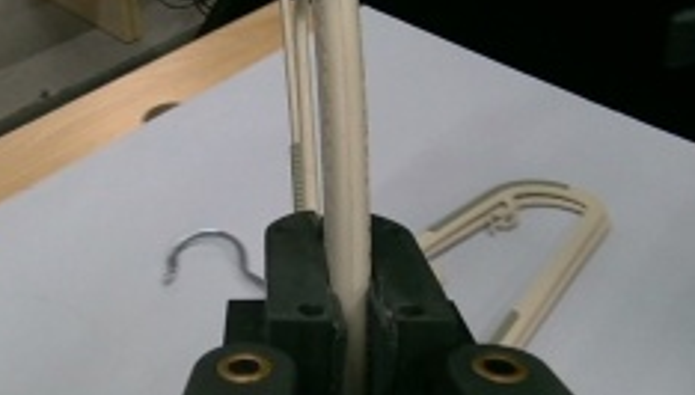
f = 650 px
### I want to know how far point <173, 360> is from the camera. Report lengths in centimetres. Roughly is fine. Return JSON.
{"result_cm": 35}

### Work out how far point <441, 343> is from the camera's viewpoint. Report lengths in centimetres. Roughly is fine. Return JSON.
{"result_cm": 8}

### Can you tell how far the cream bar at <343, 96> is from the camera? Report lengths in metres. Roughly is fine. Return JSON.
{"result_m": 0.09}

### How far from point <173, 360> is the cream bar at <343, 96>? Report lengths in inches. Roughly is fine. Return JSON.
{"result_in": 12}

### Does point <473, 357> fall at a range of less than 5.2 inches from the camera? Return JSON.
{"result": true}

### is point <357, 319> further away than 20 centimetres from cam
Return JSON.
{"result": false}

